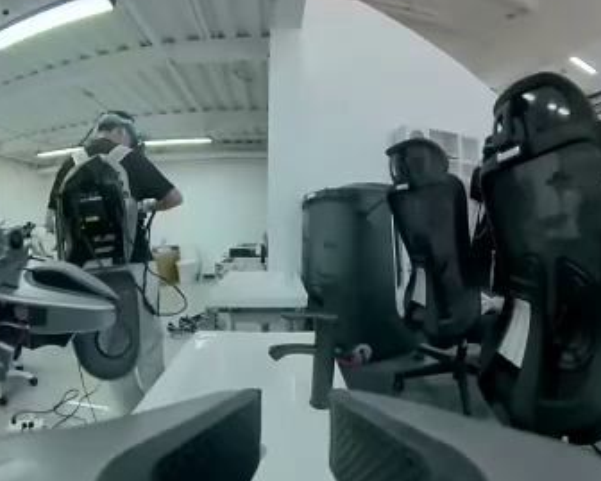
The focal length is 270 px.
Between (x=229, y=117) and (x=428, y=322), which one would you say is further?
(x=229, y=117)

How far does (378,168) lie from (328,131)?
63.7 centimetres

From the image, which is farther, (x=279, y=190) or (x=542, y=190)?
(x=279, y=190)

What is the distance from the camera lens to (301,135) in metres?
1.932

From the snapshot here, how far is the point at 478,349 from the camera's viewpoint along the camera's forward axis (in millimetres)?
1235

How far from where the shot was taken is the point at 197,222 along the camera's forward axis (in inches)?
198.14

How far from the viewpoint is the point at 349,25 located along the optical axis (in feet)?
8.673

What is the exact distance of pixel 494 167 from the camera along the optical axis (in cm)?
63.3

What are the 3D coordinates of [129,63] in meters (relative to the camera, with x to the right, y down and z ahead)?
(-1.669, -1.779, 2.149)

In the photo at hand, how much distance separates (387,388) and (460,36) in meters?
7.634

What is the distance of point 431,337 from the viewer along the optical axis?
40.50 inches

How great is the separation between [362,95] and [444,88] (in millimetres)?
1119

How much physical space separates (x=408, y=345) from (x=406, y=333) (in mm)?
98

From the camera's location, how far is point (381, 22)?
2723mm

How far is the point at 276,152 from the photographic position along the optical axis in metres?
1.938

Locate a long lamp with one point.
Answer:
(49, 20)

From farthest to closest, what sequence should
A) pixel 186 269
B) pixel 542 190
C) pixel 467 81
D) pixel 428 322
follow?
1. pixel 186 269
2. pixel 467 81
3. pixel 428 322
4. pixel 542 190

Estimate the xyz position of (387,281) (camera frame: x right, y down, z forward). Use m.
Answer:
(0.507, 0.238, 1.525)
